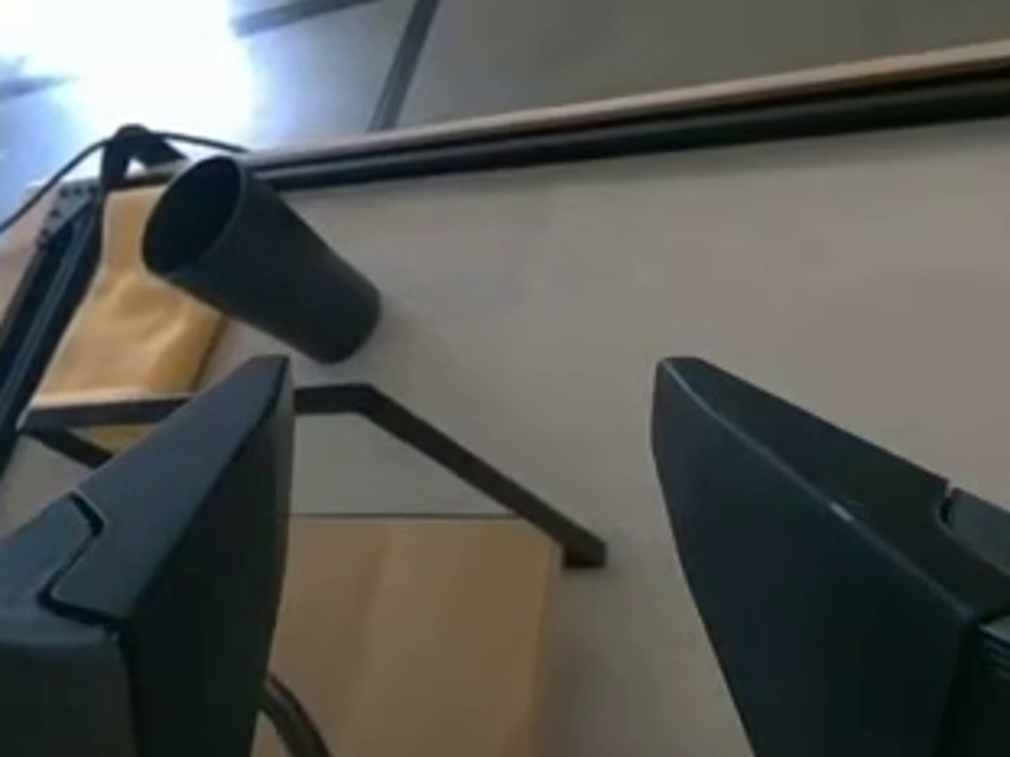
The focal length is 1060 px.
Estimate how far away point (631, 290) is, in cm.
53.9
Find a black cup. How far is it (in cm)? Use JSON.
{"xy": [235, 251], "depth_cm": 55.0}
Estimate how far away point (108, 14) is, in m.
3.47
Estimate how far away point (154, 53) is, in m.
3.11
